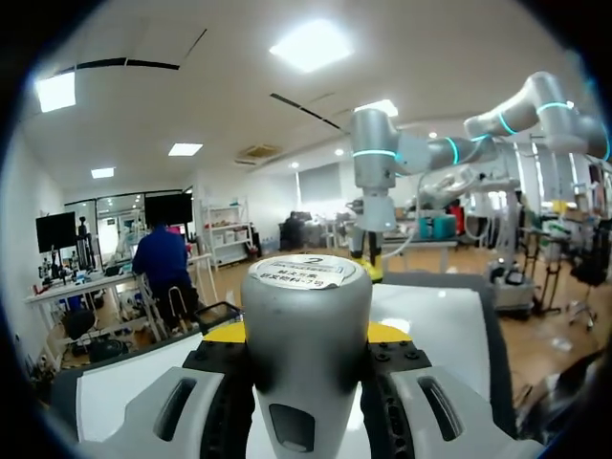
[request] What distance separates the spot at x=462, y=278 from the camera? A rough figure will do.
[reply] about 0.5 m
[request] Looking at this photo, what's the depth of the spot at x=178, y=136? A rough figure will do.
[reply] about 2.5 m
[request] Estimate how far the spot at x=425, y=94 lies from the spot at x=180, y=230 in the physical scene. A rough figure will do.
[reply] about 3.9 m
